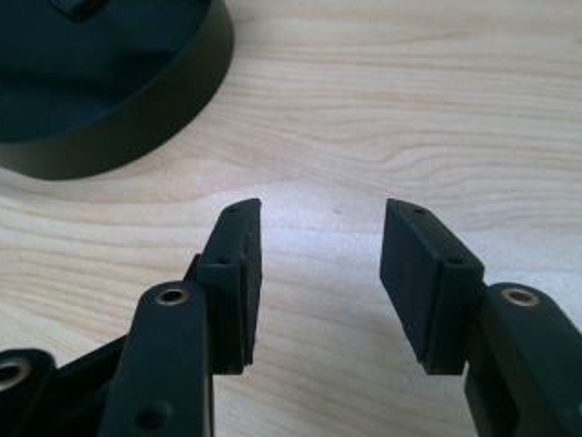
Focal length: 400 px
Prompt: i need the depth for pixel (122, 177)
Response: 0.184 m.

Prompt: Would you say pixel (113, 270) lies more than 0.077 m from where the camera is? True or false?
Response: True.

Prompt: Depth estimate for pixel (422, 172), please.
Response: 0.155 m.

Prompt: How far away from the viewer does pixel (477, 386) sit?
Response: 0.069 m.

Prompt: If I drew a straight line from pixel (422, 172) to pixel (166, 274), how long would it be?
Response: 0.109 m.

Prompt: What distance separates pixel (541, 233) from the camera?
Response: 0.135 m.

